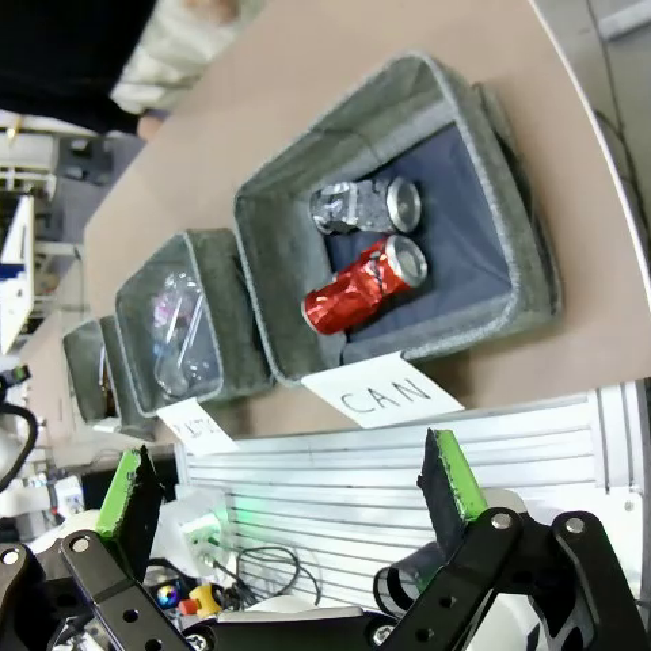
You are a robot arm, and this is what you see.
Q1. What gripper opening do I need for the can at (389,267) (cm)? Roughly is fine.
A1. 5cm wide.

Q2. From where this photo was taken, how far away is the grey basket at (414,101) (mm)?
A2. The depth is 392mm.

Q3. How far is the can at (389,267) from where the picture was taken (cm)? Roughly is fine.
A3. It's roughly 42cm from the lens.

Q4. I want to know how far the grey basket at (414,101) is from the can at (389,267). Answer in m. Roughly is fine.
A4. They're about 0.15m apart.

